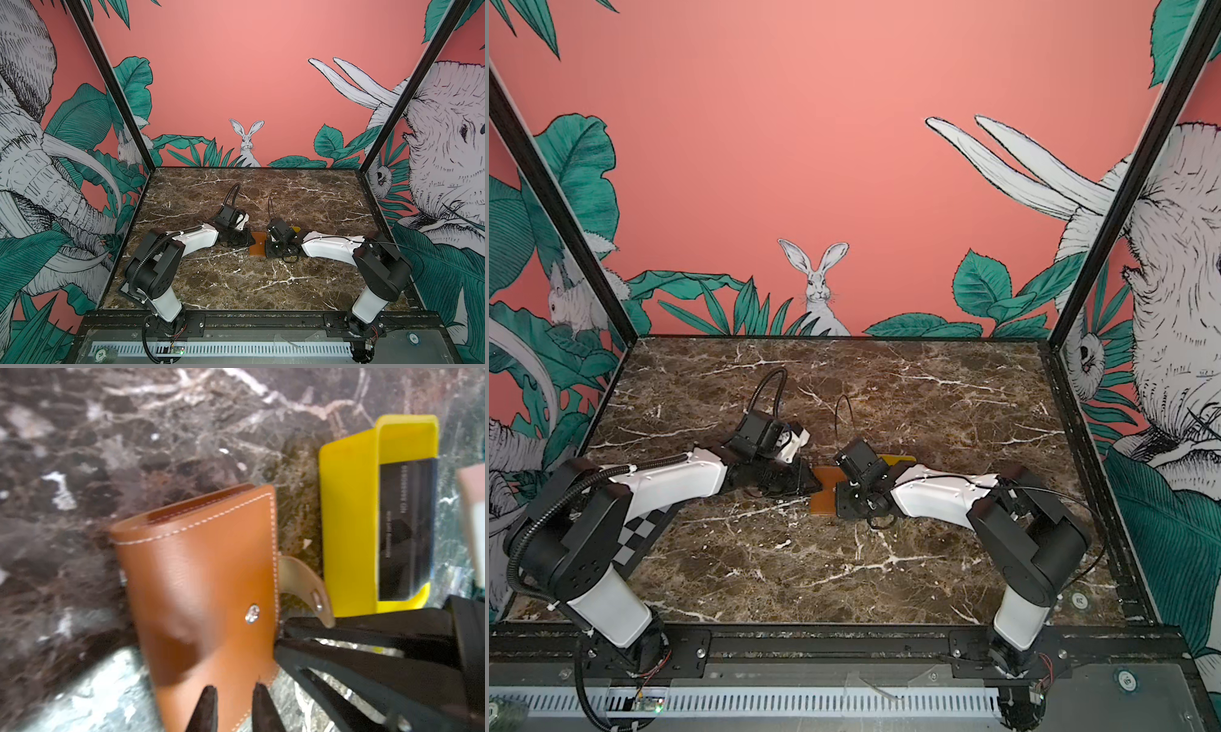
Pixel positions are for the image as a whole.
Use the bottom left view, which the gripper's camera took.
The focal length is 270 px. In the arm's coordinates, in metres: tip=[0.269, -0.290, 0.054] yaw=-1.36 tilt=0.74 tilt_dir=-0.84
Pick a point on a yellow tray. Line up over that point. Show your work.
Yellow tray: at (348, 521)
Where the gripper would land: (199, 675)
Error right in the image ≈ 0.102 m
Error up in the image ≈ 0.055 m
Image right, in the arm's axes = (cos(yaw), sin(yaw)) = (cos(-1.36), sin(-1.36)) = (0.209, -0.978)
Image up, in the arm's axes = (-sin(yaw), cos(yaw)) = (0.978, 0.209)
Move = error right × image right + error up × image up = 0.102 × (0.209, -0.978) + 0.055 × (0.978, 0.209) = (0.075, -0.088) m
New position = tip + move = (0.269, -0.290) + (0.075, -0.088) = (0.344, -0.378) m
Length of the move = √(0.075² + (-0.088)²) = 0.116 m
Lined up before the move (within 0.02 m)? 0.116 ≥ 0.02, so no
